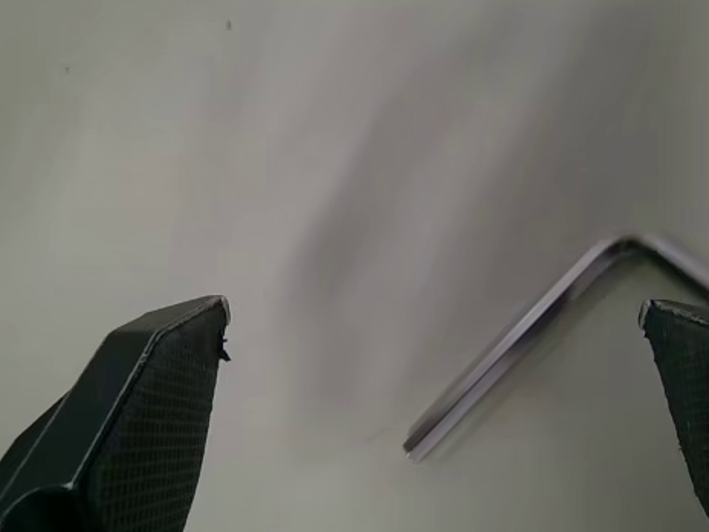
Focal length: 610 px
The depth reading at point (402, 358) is 5 in.
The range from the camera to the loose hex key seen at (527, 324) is 5 in.
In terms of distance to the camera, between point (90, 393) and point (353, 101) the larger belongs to point (353, 101).
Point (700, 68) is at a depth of 5 in.
